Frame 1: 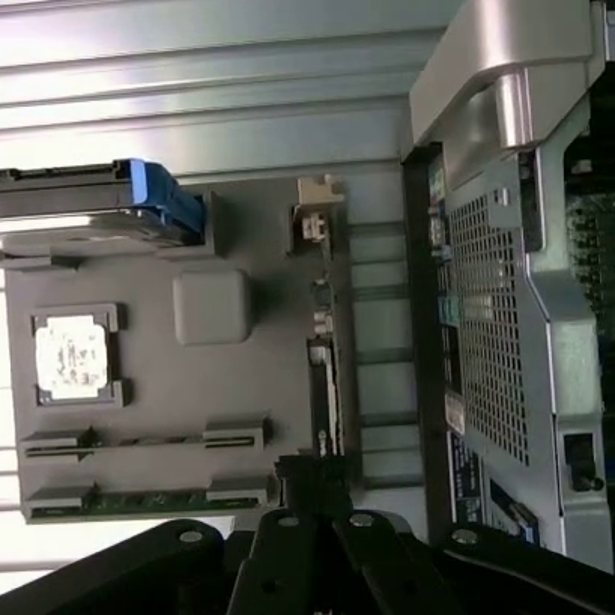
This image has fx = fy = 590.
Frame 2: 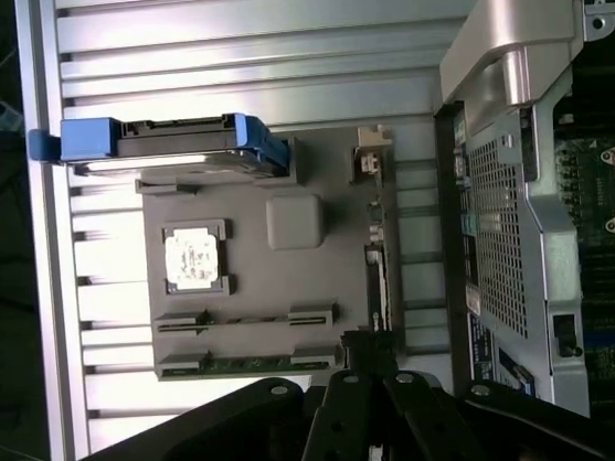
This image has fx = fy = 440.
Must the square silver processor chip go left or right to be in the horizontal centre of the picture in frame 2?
right
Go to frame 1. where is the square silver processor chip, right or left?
left
